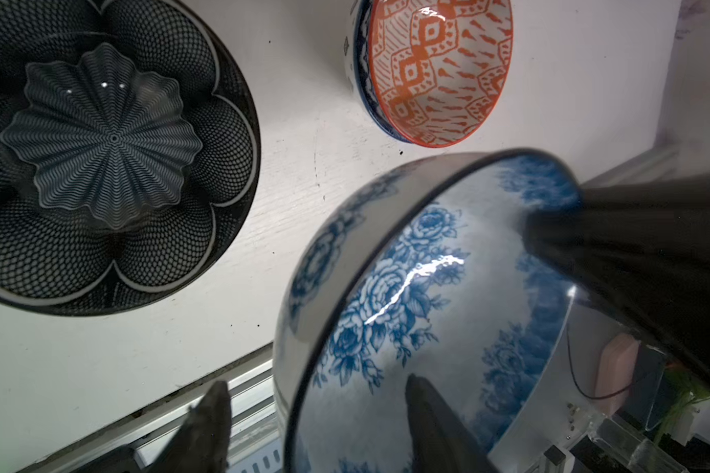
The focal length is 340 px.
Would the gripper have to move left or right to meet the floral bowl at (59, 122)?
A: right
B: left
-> B
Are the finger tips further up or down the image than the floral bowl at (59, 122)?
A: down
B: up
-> A
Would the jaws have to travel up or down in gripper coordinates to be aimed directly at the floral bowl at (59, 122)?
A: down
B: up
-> B
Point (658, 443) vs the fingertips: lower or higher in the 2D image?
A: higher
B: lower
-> B
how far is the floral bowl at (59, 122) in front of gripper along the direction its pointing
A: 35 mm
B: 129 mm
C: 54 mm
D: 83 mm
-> D
